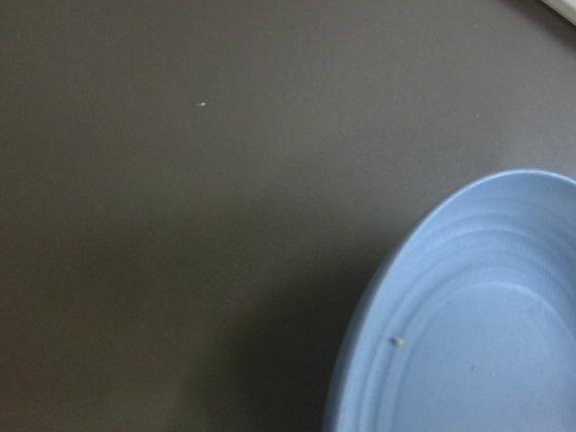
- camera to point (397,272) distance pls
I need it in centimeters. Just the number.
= 18.7
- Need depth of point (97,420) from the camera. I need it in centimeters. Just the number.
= 17.1
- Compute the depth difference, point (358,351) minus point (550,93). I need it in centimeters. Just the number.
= -11.0
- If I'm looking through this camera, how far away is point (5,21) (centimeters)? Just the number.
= 18.1
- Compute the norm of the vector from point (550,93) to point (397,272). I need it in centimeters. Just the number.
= 17.9
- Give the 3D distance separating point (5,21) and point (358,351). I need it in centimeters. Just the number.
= 18.1
